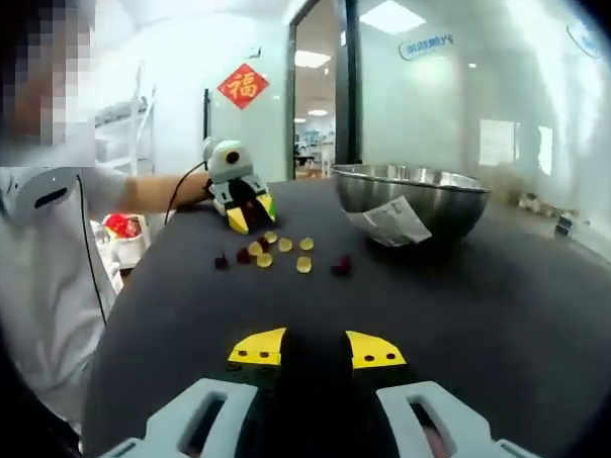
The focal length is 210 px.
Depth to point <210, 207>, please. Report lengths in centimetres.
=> ~42.9 centimetres
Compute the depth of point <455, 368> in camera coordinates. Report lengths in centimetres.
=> ~8.1 centimetres
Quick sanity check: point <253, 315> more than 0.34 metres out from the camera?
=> no
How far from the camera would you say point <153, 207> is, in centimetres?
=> ~39.0 centimetres
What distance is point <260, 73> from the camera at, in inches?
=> ~58.9 inches
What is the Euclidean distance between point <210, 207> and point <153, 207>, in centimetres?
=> ~14.3 centimetres
